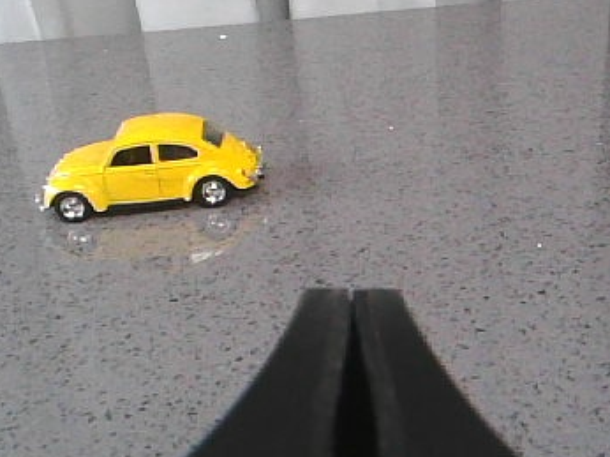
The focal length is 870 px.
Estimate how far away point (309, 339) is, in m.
0.097
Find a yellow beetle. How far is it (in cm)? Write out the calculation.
Position in the image: (163, 154)
Endpoints: (50, 175), (261, 151)
Size in pixels = √((261 − 50)² + (175 − 151)²) = 212 px
Real size ≈ 10.3 cm
Depth = focal length × real size ÷ size in pixels = 870 × 10.3 ÷ 212 = 42.3 cm
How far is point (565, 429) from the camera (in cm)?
26.8
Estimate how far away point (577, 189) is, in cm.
41.5
